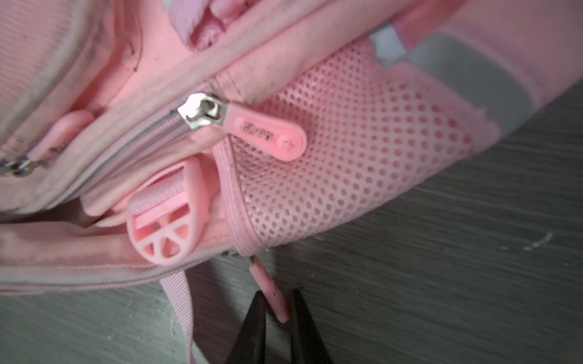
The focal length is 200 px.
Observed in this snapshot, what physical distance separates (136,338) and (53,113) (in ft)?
0.36

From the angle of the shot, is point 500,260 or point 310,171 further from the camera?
point 500,260

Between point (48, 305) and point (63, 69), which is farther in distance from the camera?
point (48, 305)

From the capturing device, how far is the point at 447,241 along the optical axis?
0.09 m

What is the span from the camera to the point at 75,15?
6.7 centimetres

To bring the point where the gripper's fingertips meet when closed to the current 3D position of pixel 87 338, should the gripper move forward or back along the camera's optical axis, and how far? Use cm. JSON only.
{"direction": "forward", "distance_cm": 2.3}

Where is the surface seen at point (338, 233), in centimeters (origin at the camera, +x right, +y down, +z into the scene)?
(2.8, 2.3, 9.8)

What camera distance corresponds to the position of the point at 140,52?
0.07 metres

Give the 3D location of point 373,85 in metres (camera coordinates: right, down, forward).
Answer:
(0.029, -0.028, 0.062)

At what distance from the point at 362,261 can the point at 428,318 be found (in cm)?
3.3

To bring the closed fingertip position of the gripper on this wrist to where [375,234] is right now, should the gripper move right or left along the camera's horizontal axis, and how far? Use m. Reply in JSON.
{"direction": "right", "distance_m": 0.045}

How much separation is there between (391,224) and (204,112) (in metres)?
0.09

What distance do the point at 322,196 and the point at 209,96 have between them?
0.05 metres

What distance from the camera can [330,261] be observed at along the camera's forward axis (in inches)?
3.82

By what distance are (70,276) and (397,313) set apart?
134 mm

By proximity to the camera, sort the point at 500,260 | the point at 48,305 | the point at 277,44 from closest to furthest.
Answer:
the point at 277,44 → the point at 500,260 → the point at 48,305

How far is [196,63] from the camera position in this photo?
0.06 metres

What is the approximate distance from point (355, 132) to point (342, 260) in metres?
0.06

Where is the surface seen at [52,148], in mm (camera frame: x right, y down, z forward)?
(-81, -12, 73)

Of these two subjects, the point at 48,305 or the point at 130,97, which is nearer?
the point at 130,97

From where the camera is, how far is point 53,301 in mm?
124

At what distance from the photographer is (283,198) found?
64 millimetres

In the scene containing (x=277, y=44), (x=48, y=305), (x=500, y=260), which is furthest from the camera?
(x=48, y=305)

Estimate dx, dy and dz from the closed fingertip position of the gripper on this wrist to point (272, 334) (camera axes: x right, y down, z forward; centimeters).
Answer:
(-0.2, 1.8, 0.4)

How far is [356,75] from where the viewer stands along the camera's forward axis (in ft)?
0.21

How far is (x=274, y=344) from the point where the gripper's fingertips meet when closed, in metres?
0.02

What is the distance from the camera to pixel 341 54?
0.220ft
